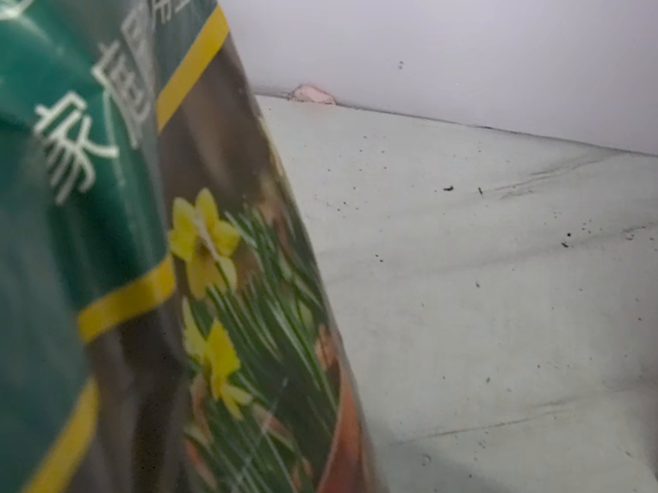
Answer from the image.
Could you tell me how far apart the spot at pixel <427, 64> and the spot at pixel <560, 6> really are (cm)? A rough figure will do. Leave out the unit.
9
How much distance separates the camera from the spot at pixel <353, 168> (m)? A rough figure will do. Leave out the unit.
0.52
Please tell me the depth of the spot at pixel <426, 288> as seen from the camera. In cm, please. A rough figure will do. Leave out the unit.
46
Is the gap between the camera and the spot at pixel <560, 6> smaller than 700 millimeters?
Yes.
